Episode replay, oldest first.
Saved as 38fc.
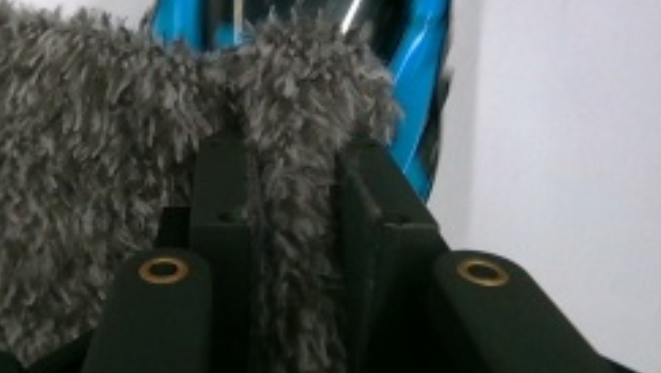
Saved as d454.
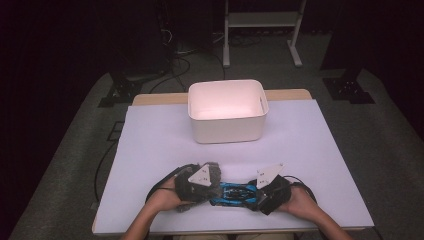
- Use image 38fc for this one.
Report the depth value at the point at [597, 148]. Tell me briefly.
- Estimated at 15.3 centimeters.
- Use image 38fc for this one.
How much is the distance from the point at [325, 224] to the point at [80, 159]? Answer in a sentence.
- It comes to 4.0 centimeters.
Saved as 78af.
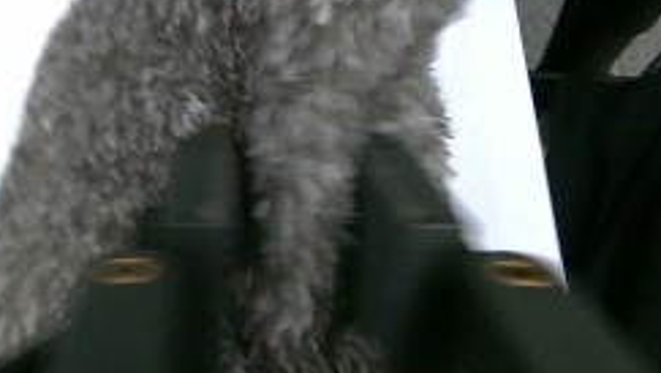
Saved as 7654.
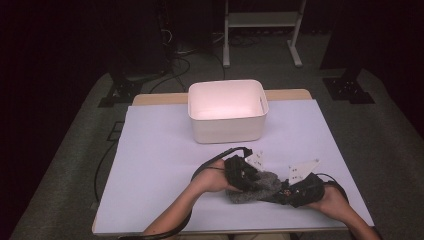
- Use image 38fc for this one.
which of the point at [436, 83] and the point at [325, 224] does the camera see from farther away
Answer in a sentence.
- The farther one is the point at [436, 83].
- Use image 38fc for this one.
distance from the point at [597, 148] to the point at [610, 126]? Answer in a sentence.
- I get 0.7 centimeters.
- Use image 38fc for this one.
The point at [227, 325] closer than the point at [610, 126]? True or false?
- true
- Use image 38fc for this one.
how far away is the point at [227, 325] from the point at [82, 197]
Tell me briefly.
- About 3.3 centimeters.
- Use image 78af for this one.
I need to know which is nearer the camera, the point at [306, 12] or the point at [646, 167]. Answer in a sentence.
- The point at [306, 12] is nearer.
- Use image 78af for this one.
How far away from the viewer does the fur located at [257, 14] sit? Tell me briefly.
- Approximately 9.6 centimeters.
